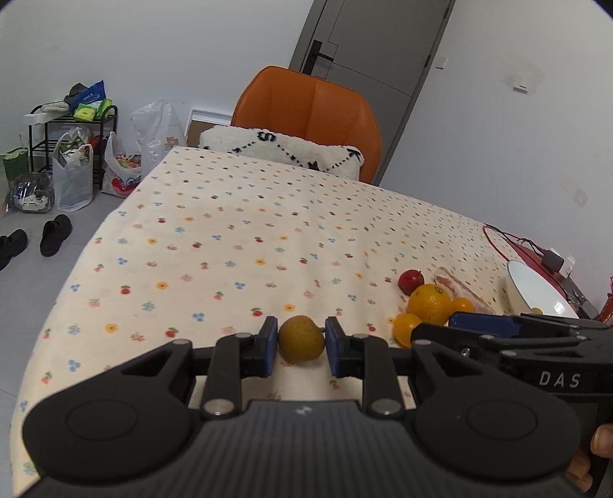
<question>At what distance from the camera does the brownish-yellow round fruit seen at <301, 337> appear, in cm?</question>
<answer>It's 14.7 cm away.</answer>
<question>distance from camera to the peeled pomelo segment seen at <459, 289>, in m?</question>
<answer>0.268 m from the camera.</answer>
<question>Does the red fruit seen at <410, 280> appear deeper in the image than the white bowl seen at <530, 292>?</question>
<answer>no</answer>
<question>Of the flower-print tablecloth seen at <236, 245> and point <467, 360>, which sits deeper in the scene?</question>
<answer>That's the flower-print tablecloth seen at <236, 245>.</answer>
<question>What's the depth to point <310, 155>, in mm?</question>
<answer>About 763 mm.</answer>
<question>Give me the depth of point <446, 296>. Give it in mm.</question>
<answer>It's roughly 220 mm from the lens.</answer>
